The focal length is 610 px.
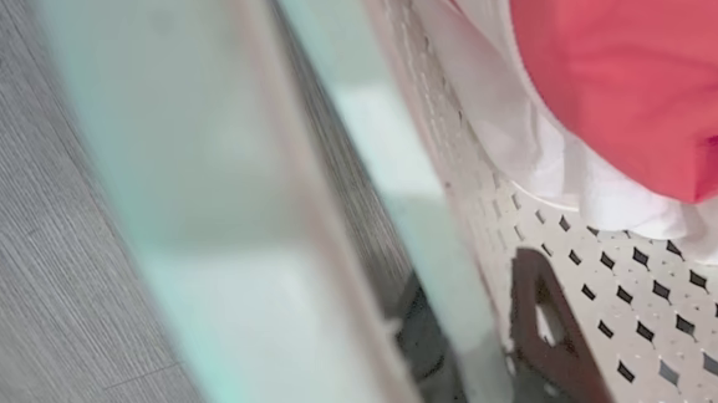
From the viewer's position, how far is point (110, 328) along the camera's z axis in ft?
1.587

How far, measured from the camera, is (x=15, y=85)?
425 millimetres

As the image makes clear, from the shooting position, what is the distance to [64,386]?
0.504 m

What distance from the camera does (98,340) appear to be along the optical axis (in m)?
0.489

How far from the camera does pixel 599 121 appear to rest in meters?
0.129

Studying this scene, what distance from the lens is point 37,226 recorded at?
0.459 meters

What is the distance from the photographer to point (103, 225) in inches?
18.00

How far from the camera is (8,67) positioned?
1.382 ft
